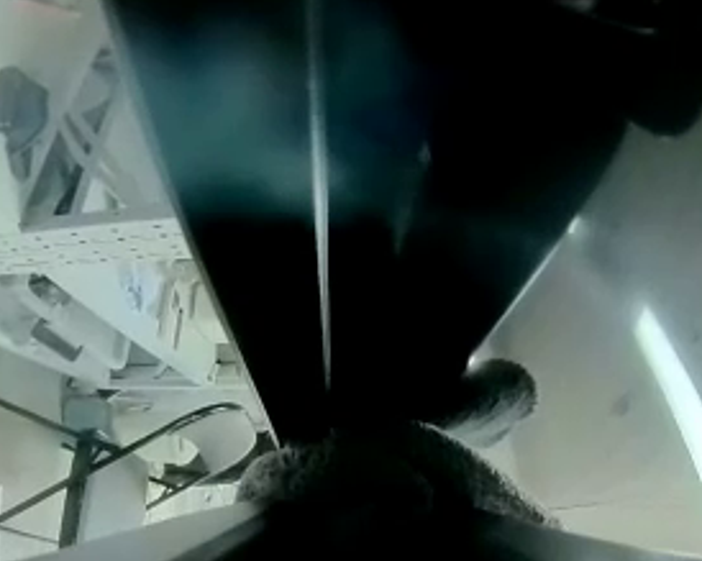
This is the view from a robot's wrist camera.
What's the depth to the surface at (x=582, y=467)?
8.4 ft
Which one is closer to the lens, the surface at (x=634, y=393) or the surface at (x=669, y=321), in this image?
the surface at (x=669, y=321)
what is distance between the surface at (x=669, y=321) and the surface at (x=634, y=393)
1.9 ft
